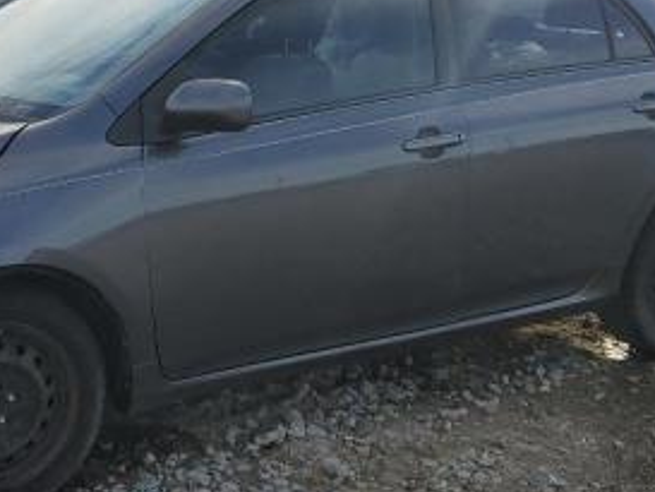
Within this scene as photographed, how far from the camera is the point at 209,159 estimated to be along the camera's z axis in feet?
11.8

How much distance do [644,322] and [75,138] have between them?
243 cm

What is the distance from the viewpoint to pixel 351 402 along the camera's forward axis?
14.3ft

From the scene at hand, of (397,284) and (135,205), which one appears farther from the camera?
(397,284)

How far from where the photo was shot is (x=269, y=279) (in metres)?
3.74

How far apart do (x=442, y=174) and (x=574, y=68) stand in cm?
79

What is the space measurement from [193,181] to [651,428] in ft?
6.18

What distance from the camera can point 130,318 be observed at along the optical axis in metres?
3.48

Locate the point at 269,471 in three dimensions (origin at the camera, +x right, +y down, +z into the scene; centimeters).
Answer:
(-18, 69, 382)

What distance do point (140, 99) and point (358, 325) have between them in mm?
1038

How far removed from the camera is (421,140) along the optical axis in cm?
404

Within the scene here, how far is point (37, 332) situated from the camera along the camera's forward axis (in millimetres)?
3314

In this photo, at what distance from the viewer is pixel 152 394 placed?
3.61m

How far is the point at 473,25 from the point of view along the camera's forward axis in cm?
432

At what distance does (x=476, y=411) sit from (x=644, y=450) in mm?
553

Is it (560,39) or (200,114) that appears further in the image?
(560,39)

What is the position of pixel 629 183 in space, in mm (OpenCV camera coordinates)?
(1071, -224, 4618)

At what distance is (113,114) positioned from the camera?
11.4 feet

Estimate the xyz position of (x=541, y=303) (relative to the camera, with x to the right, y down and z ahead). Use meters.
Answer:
(0.75, 0.20, 4.54)

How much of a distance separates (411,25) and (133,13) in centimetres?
93
